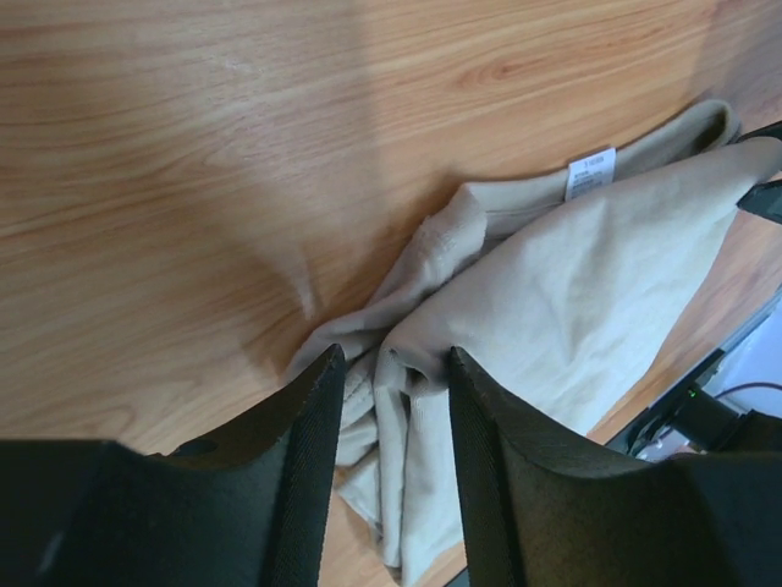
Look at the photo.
Query: Figure out whether the cloth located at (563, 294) lies left or right of the hand.
A) left
B) right
Result: B
Query: For the white label, what's the left/right correction for the gripper?
A) left 8 centimetres
B) right 8 centimetres
Result: B
Query: Along the line the hand is pointing, how far ahead of the fingertips does the cloth lie?
A) 5 centimetres
B) 3 centimetres
Result: A
